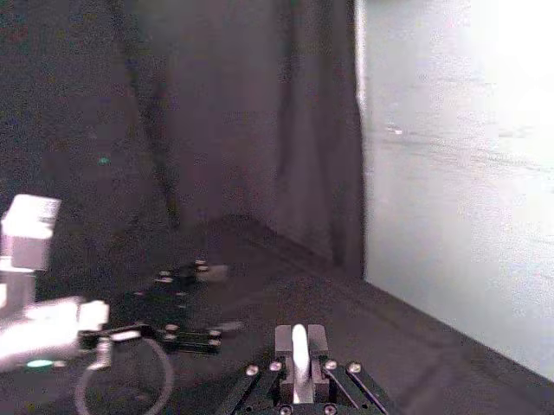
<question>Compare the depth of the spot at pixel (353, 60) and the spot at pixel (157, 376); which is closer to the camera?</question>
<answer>the spot at pixel (157, 376)</answer>
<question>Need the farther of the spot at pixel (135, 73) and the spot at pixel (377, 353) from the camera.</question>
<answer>the spot at pixel (135, 73)</answer>
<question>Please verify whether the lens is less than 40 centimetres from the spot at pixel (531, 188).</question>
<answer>no</answer>
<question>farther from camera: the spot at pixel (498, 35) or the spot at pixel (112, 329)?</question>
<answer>the spot at pixel (498, 35)</answer>
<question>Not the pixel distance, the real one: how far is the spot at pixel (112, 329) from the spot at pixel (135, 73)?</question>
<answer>52.8 centimetres</answer>
